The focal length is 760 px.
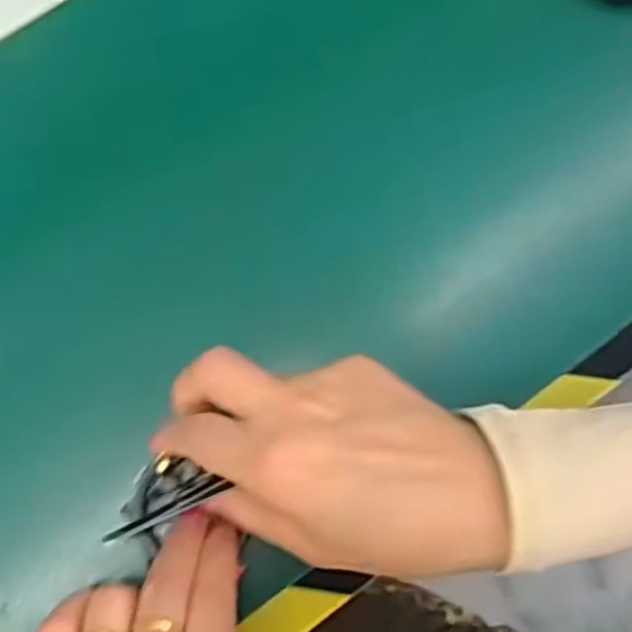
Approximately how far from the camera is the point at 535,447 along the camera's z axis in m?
0.260

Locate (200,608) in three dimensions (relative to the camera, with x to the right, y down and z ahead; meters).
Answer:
(-0.042, 0.106, 0.265)

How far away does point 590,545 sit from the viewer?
253 mm

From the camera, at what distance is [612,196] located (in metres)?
0.894

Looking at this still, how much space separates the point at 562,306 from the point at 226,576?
0.790 meters

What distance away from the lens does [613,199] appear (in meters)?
0.896

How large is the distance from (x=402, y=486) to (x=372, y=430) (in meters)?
0.022

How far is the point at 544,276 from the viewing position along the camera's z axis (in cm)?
98.7

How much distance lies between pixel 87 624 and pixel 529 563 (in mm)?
153

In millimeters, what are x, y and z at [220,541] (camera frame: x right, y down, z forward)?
(-38, 88, 289)

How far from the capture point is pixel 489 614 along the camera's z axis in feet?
3.453

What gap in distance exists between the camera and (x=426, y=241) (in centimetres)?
103.0

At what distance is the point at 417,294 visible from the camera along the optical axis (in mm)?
1057

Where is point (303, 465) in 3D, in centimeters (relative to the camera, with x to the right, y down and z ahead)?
(-0.5, 5.0, 25.1)

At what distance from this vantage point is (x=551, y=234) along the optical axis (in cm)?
96.0
